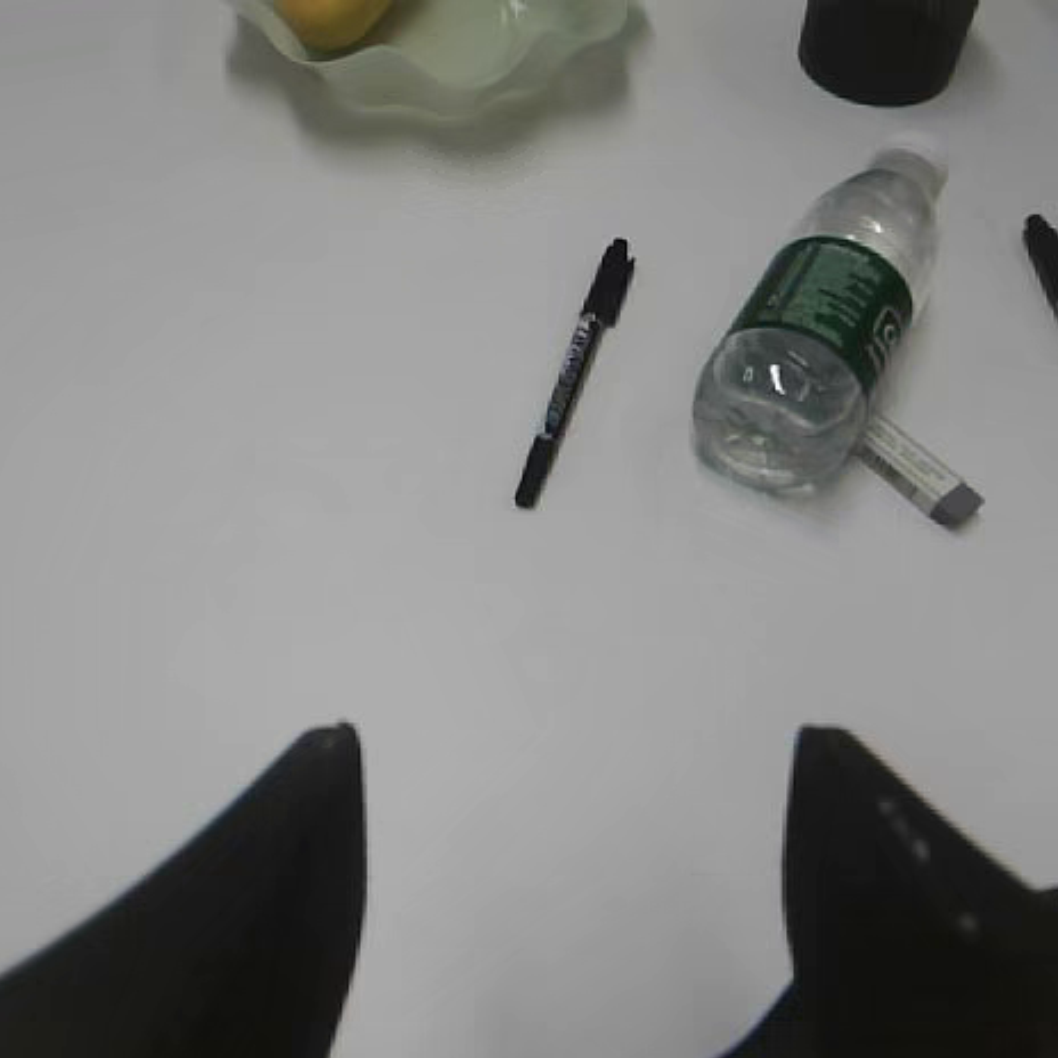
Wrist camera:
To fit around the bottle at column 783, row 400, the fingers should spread 0.054 metres.
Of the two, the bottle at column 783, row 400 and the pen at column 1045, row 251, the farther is the pen.
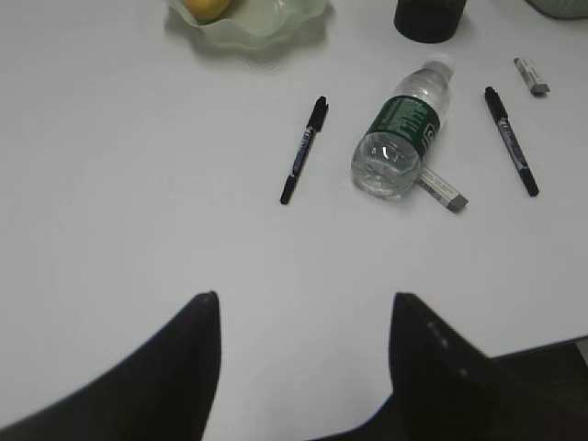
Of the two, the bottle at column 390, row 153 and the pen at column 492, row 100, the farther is the pen.
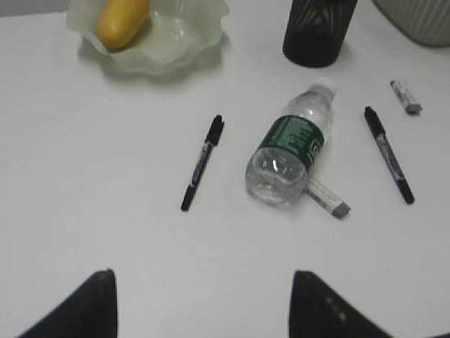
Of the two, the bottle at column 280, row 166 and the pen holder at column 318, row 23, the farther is the pen holder.
